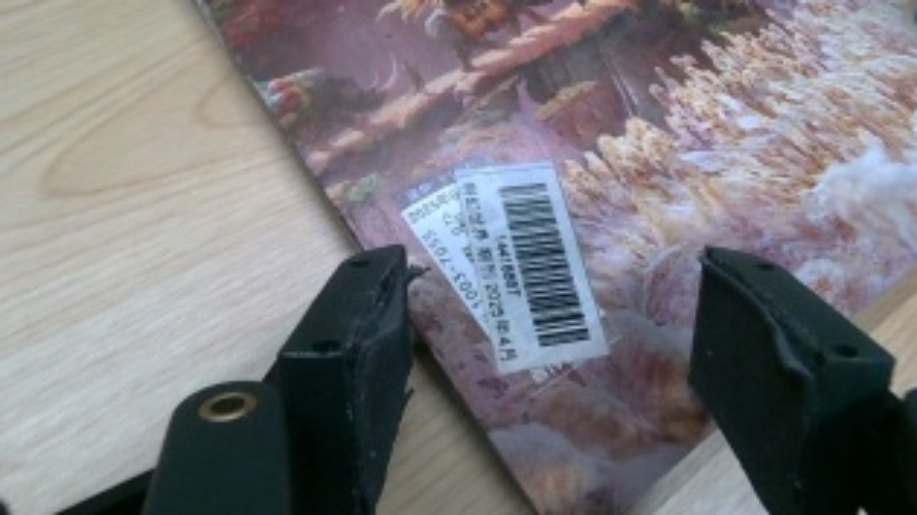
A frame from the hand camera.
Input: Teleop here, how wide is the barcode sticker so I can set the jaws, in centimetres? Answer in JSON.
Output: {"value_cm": 1.7}
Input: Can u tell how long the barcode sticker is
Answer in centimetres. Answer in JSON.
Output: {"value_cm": 3.4}
